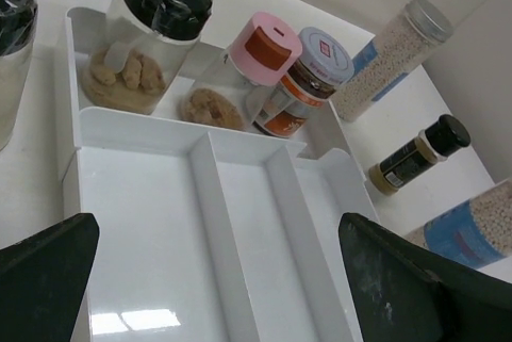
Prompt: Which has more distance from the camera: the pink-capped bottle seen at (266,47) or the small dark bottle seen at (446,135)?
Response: the small dark bottle

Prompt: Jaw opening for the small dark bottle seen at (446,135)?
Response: 3.4 centimetres

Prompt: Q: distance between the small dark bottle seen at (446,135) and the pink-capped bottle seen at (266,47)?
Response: 23.0 centimetres

